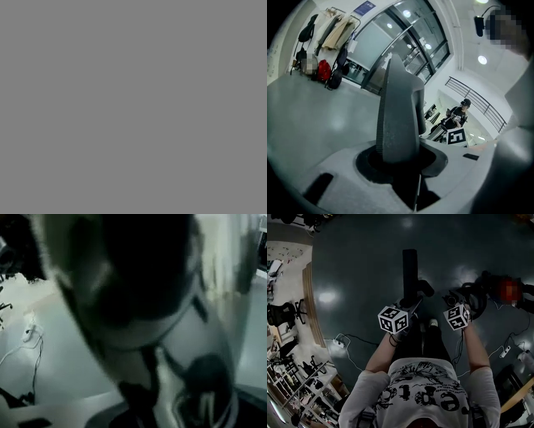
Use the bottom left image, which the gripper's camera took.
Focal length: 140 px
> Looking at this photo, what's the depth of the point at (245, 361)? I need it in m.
0.762 m.
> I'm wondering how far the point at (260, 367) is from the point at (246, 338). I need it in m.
0.280 m.
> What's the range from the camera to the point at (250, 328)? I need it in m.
0.929 m.
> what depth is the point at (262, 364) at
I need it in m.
0.692 m.
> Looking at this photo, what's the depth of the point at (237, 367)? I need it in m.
0.755 m.
